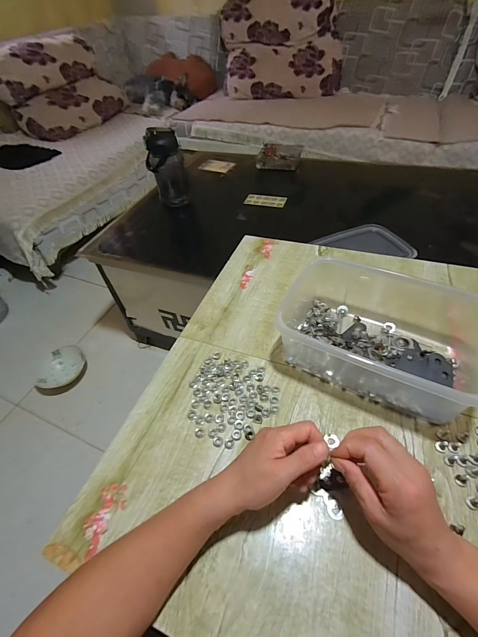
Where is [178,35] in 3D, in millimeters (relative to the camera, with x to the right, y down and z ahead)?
(-383, -1783, 1938)

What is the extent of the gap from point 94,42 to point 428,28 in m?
1.814

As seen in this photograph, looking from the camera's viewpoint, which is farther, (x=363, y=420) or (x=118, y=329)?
(x=118, y=329)

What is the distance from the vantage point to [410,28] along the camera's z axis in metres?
1.520

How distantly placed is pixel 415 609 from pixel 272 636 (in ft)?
0.415

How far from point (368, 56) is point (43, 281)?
1.994 metres

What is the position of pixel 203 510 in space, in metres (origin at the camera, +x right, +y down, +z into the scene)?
(-0.031, 0.171, 0.274)

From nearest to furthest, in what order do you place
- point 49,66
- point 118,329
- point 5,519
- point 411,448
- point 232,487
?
point 232,487, point 411,448, point 5,519, point 118,329, point 49,66

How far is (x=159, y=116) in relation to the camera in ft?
5.761

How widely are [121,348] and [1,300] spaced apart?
60.3 cm

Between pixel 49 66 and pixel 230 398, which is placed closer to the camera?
pixel 230 398

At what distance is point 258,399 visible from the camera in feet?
1.343

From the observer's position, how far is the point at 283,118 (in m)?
1.505

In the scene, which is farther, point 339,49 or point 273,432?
point 339,49

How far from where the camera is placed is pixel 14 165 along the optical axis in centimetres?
142.3

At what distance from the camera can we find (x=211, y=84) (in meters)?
1.930

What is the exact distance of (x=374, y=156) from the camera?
4.647 feet

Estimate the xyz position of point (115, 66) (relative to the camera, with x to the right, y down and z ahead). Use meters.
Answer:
(-0.862, -1.759, 2.149)

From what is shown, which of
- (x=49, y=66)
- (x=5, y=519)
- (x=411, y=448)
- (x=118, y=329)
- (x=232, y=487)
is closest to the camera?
(x=232, y=487)

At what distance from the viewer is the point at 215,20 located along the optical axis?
1798mm

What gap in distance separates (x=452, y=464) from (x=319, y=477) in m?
0.146

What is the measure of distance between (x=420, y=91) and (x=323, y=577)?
2.152 m

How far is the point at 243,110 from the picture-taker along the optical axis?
5.309 feet
